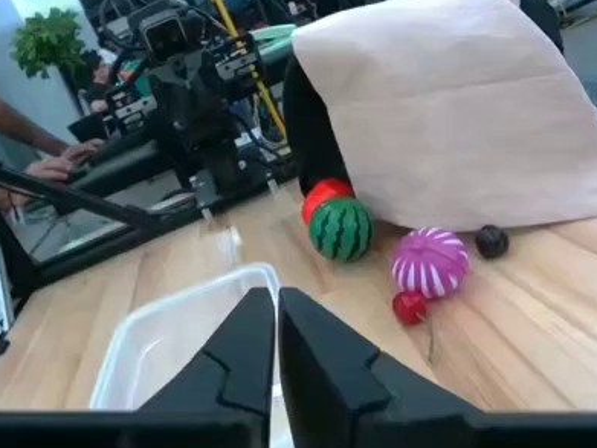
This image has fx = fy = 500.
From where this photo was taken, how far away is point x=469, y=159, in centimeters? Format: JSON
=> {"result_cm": 41.9}
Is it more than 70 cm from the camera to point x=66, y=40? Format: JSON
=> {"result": true}
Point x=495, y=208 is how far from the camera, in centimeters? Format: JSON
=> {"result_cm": 42.5}
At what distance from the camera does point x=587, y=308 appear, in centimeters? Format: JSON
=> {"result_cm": 33.7}
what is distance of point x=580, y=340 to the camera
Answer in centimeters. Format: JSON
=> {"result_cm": 31.6}
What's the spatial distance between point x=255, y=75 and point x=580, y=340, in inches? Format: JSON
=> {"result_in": 17.3}
